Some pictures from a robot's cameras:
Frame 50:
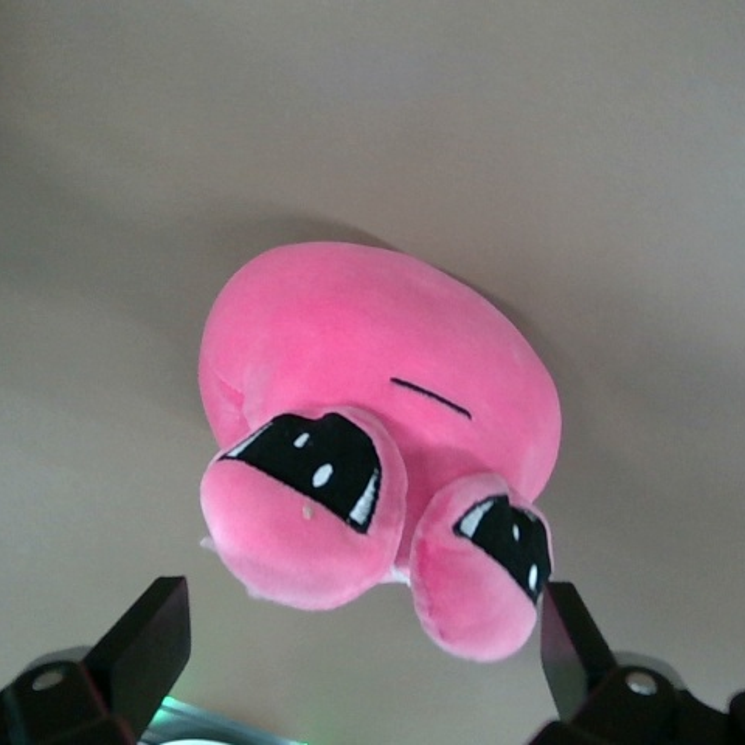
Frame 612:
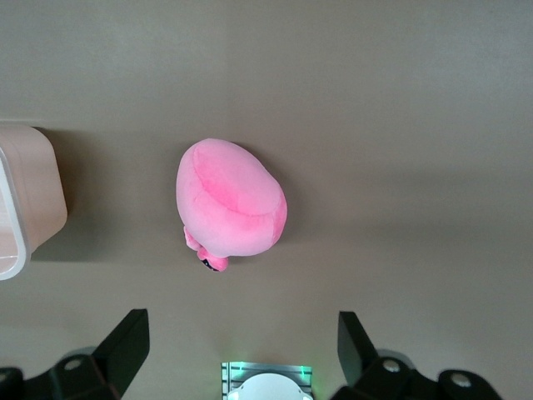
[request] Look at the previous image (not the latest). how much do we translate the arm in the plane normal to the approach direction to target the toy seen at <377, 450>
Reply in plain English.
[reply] Shift it 0.0 inches to the right and 1.3 inches up.
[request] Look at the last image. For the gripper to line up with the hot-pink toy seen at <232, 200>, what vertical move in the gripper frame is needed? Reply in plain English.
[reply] Just 1.2 inches up.
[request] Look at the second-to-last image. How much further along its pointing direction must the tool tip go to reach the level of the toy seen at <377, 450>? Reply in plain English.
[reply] 1.1 inches or so.
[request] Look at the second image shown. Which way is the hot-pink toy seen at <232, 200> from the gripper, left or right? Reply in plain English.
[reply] Left, that's it.
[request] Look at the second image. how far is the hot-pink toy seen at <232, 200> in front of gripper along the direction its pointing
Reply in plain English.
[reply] 10.5 inches along the approach axis.
